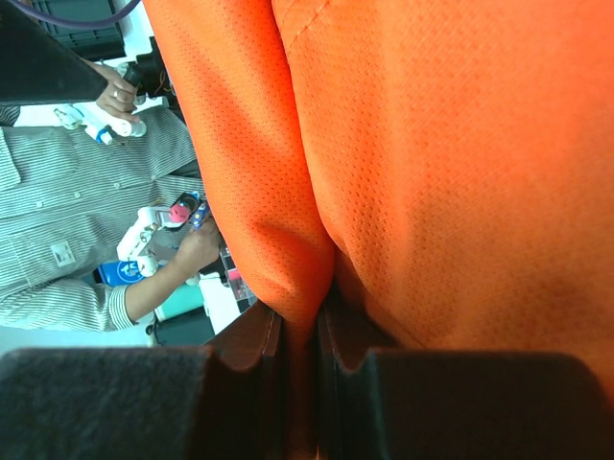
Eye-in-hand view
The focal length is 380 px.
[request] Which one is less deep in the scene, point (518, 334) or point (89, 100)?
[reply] Point (518, 334).
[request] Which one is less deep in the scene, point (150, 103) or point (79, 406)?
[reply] Point (79, 406).
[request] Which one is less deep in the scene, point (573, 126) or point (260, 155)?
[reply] Point (573, 126).
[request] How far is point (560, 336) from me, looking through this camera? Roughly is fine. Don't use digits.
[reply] Three inches.
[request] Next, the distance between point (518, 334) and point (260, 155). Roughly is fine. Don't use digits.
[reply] Three inches.
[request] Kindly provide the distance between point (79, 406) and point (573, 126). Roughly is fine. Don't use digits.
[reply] Three inches.
